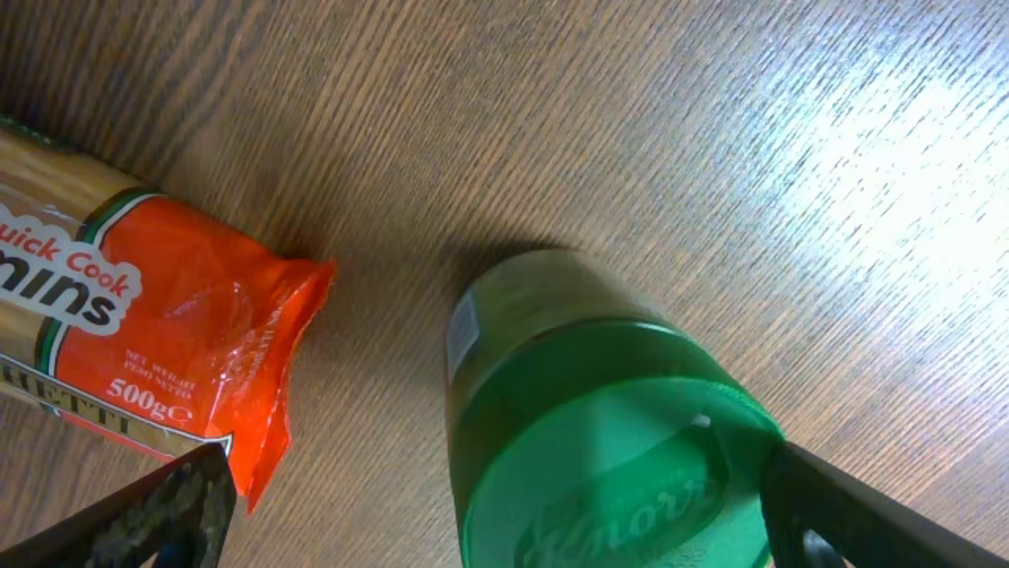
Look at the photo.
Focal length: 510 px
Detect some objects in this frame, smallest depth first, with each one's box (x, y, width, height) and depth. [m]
green-lidded jar: [446, 251, 338, 317], 0.083 m
orange food packet: [0, 120, 334, 390], 0.137 m

